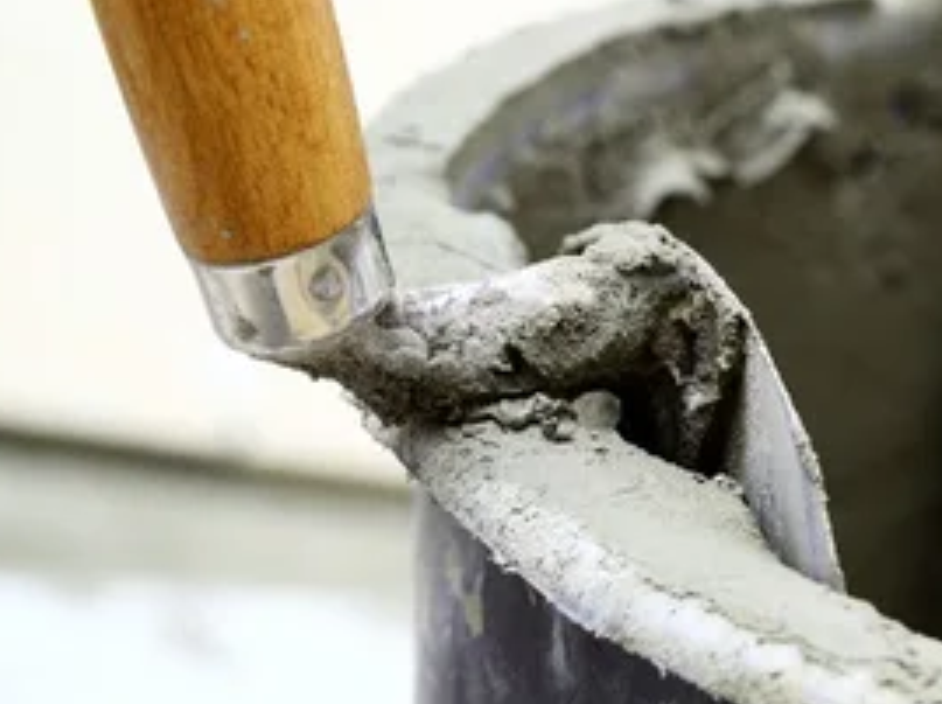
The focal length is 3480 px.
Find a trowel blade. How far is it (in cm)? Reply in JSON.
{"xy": [779, 471], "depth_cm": 46.2}
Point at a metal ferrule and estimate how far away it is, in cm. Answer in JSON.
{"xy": [299, 292], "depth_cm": 43.4}
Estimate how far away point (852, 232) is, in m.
0.69
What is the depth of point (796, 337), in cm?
67.7
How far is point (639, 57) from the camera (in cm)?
62.2
